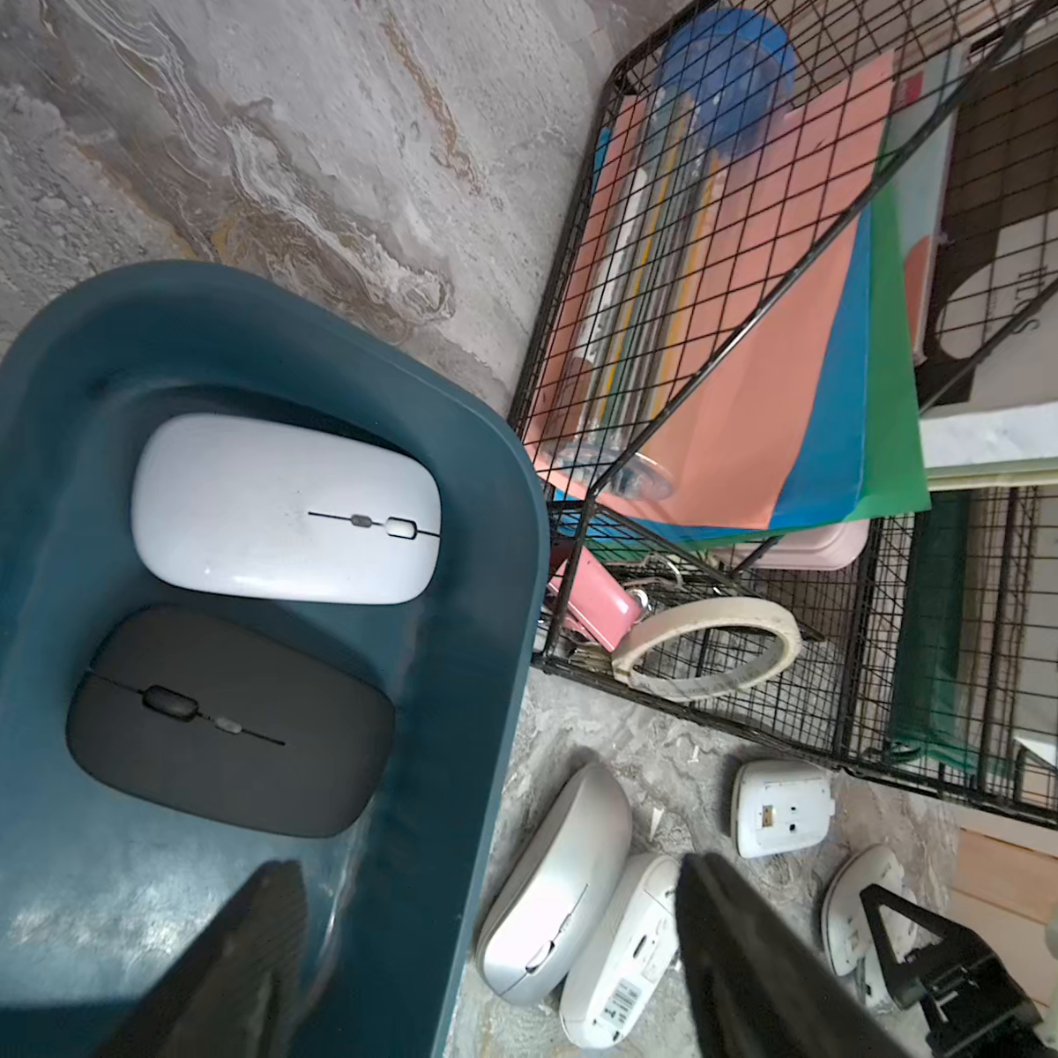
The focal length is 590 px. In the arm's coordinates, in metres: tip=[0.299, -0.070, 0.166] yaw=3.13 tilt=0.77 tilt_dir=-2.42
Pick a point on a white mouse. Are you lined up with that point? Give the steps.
White mouse: pixel (268, 509)
Going straight down, the gripper lands at: (265, 708)
Gap right in the image ≈ 0.000 m
Gap up in the image ≈ 0.063 m
Image right, in the arm's axes = (cos(yaw), sin(yaw)) = (cos(3.13), sin(3.13)) = (-1.000, 0.012)
Image up, in the arm's axes = (-sin(yaw), cos(yaw)) = (-0.012, -1.000)
Move = gap right × image right + gap up × image up = 0.000 × (-1.000, 0.012) + 0.063 × (-0.012, -1.000) = (-0.001, -0.063) m
Goal = tip + move = (0.299, -0.070) + (-0.001, -0.063) = (0.298, -0.133) m
Distance to move = √((-0.001)² + (-0.063)²) = 0.063 m
Lined up (within 0.02 m)? 0.063 ≥ 0.02, so no
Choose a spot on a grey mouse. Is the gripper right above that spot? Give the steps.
Grey mouse: pixel (220, 725)
Going straight down, the gripper lands at: (265, 708)
Gap right in the image ≈ -0.014 m
Gap up in the image ≈ -0.002 m
Image right, in the arm's axes = (cos(yaw), sin(yaw)) = (cos(3.13), sin(3.13)) = (-1.000, 0.012)
Image up, in the arm's axes = (-sin(yaw), cos(yaw)) = (-0.012, -1.000)
Move = gap right × image right + gap up × image up = -0.014 × (-1.000, 0.012) + (-0.002) × (-0.012, -1.000) = (0.014, 0.002) m
Goal = tip + move = (0.299, -0.070) + (0.014, 0.002) = (0.313, -0.068) m
Distance to move = √(0.014² + 0.002²) = 0.014 m
Lined up (within 0.02 m)? 0.014 < 0.02, so yes
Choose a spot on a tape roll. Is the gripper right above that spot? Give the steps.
Tape roll: pixel (744, 611)
Going straight down, the gripper lands at: (265, 708)
Gap right in the image ≈ 0.190 m
Gap up in the image ≈ 0.025 m
Image right, in the arm's axes = (cos(yaw), sin(yaw)) = (cos(3.13), sin(3.13)) = (-1.000, 0.012)
Image up, in the arm's axes = (-sin(yaw), cos(yaw)) = (-0.012, -1.000)
Move = gap right × image right + gap up × image up = 0.190 × (-1.000, 0.012) + 0.025 × (-0.012, -1.000) = (-0.190, -0.023) m
Goal = tip + move = (0.299, -0.070) + (-0.190, -0.023) = (0.109, -0.093) m
Distance to move = √((-0.190)² + (-0.023)²) = 0.191 m
Lined up (within 0.02 m)? 0.191 ≥ 0.02, so no
